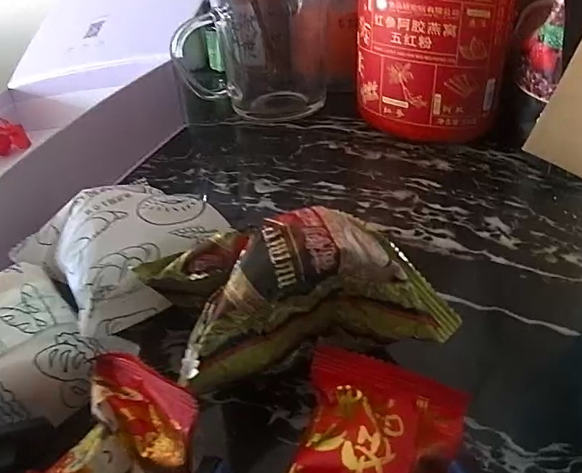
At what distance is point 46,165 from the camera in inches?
8.67

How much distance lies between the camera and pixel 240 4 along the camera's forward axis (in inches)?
11.20

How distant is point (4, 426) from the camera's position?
110 millimetres

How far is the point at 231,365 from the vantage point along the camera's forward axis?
12.1cm

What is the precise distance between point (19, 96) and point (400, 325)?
0.434 meters

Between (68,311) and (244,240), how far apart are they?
0.235 feet

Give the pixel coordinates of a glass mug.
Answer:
[263,46]

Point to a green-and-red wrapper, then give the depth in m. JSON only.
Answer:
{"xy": [313, 294], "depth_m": 0.130}

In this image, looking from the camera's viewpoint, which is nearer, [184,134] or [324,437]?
[324,437]

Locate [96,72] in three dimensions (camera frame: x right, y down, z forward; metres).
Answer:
(-0.163, -0.146, 0.335)

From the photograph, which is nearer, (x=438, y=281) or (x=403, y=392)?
(x=403, y=392)

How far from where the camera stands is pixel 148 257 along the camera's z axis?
0.153 meters

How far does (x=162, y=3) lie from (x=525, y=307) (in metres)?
0.345

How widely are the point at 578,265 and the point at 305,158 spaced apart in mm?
170

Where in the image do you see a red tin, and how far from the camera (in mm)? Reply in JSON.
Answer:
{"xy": [433, 33], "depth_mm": 239}

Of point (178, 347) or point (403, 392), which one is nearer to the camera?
point (403, 392)

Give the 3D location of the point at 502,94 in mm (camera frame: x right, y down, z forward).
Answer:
(142, -108, 281)

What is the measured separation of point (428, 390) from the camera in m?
0.127

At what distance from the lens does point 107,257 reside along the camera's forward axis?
148mm

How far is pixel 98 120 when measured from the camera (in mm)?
251
